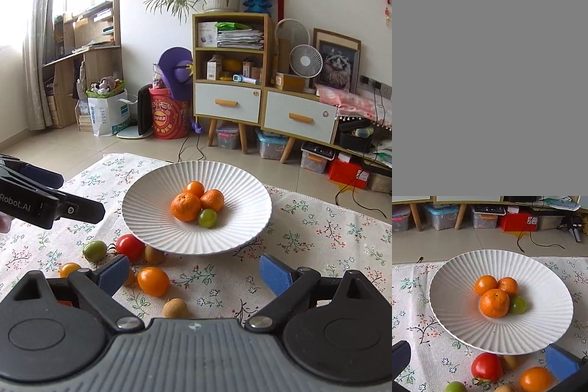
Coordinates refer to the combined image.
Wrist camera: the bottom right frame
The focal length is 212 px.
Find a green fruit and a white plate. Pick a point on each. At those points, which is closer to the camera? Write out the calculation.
Green fruit: pixel (455, 391), depth ≈ 20.8 cm
White plate: pixel (456, 322), depth ≈ 26.8 cm
Comparison: 20.8 < 26.8
Closer to the camera: green fruit
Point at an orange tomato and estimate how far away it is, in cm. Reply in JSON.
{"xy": [535, 379], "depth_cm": 22.4}
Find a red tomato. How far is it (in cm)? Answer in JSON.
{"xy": [486, 366], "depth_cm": 22.8}
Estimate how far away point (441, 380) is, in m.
0.239
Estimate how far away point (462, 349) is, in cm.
26.9
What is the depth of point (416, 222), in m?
1.130
